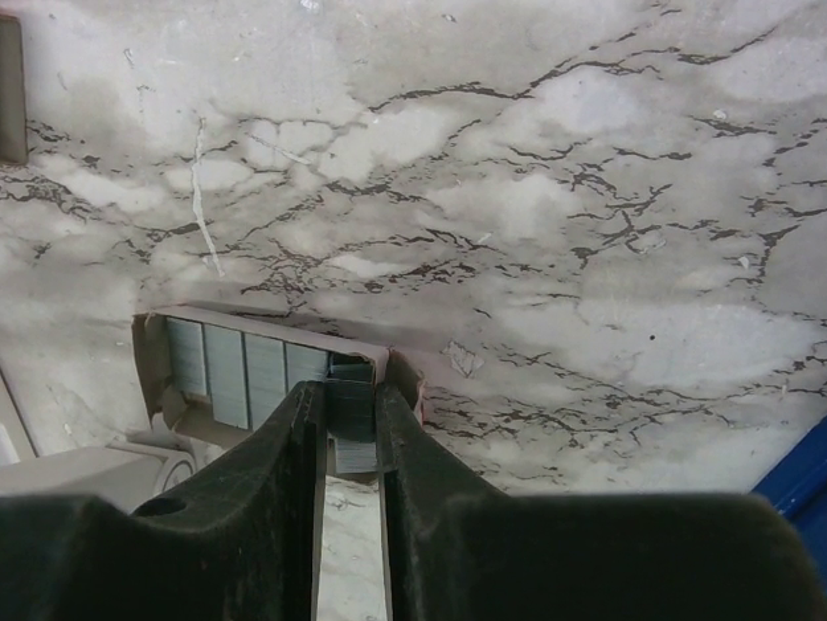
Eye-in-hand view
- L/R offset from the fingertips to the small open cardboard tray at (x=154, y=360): 0.060 metres to the left
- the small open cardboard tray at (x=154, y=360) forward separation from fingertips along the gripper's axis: 0.020 metres
